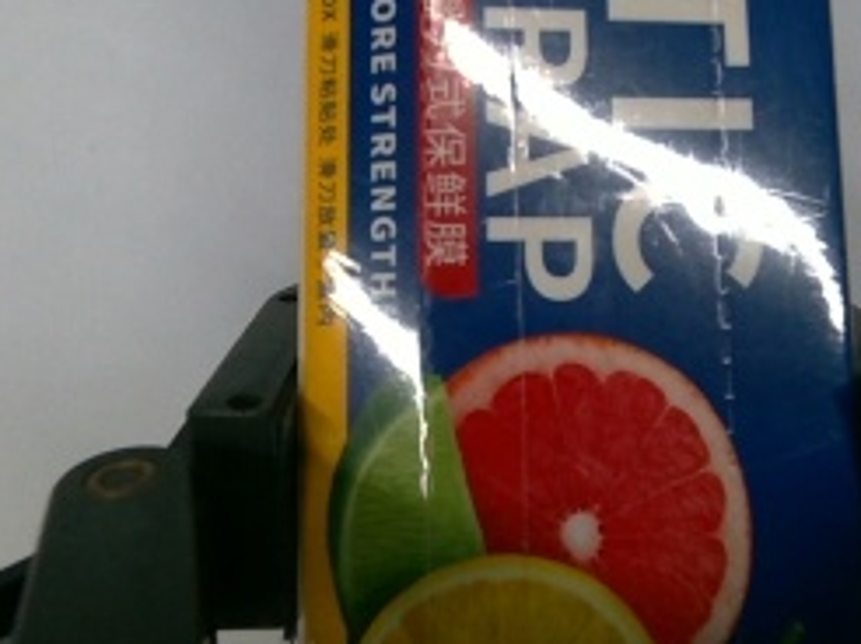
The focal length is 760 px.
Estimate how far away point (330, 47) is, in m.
0.064
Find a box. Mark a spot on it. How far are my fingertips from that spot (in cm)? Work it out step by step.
Where the fingertips would meet: pixel (542, 320), depth ≈ 11.2 cm
Box: pixel (582, 481), depth ≈ 6.0 cm
Forward = object depth - fingertip depth = 6.0 - 11.2 = -5.2 cm
Right of the fingertips ≈ -0.1 cm
Down from the fingertips ≈ 1.0 cm
Straight-line distance = √(forward² + right² + down²) = √((-5.2)² + (-0.1)² + 1.0²) = 5.3 cm
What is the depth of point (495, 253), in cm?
6.1
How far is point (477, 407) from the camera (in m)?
0.060
